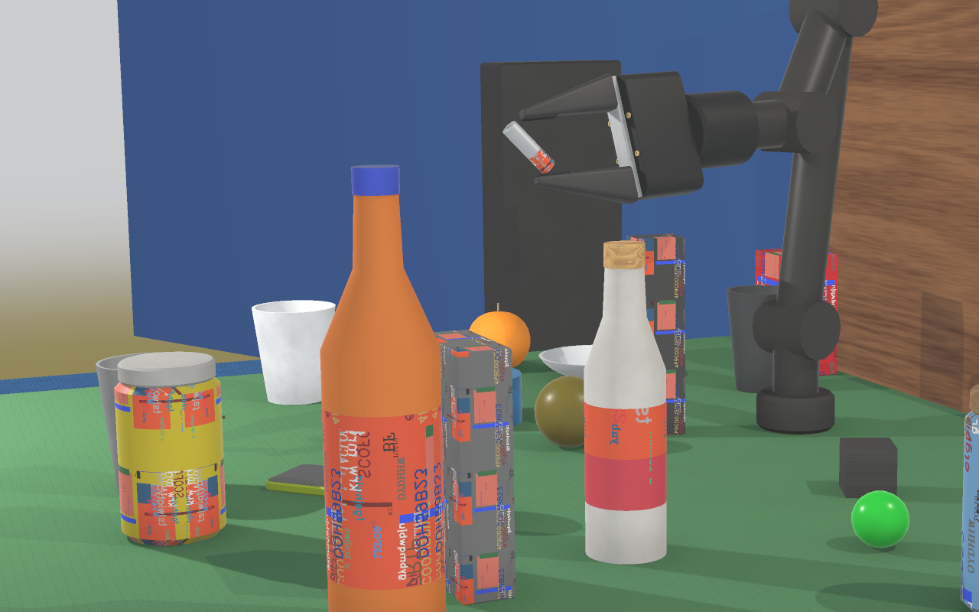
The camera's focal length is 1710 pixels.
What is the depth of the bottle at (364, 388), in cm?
105.5
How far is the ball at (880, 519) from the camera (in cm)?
120.9
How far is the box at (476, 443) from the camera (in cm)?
117.0
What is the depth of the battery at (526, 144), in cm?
143.4
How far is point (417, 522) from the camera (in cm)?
106.8
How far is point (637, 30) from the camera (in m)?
4.747
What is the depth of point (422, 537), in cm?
107.2
